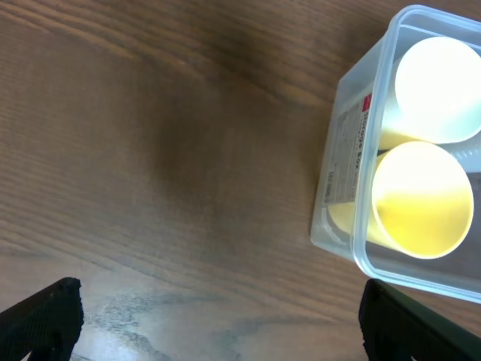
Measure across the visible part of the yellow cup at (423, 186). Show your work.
Physical size ≈ 7.7 cm
Endpoints: (415, 256), (429, 144)
Apparent size = √((429 - 415)² + (256 - 144)²) = 113 px
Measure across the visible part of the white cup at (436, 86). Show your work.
Physical size ≈ 7.5 cm
Endpoints: (436, 37), (436, 142)
Apparent size = 142 - 37 = 105 px
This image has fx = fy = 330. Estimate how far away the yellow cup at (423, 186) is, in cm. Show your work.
Depth = focal length · physical size / apparent size = 330 · 7.7 / 113 = 22.5 cm
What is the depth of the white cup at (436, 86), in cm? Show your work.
Depth = focal length · physical size / apparent size = 330 · 7.5 / 105 = 23.6 cm
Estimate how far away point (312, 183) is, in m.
0.299
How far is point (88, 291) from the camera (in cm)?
26.3
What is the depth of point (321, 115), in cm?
30.7
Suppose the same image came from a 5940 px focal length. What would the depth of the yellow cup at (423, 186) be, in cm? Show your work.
Depth = focal length · physical size / apparent size = 5940 · 7.7 / 113 = 404.8 cm
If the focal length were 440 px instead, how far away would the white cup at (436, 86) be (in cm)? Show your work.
Depth = focal length · physical size / apparent size = 440 · 7.5 / 105 = 31.4 cm
